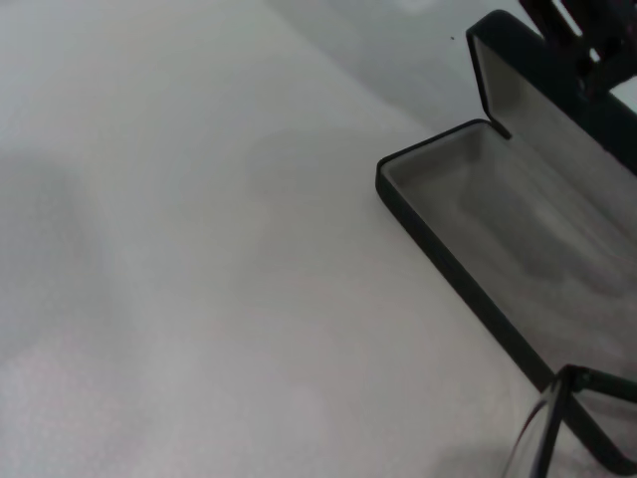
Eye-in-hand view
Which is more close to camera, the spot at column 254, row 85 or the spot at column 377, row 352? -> the spot at column 377, row 352
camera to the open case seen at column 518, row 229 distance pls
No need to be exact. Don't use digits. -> twenty-eight centimetres
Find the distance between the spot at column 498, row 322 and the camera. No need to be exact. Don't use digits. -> twenty-five centimetres
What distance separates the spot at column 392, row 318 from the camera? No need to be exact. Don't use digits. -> twenty-six centimetres
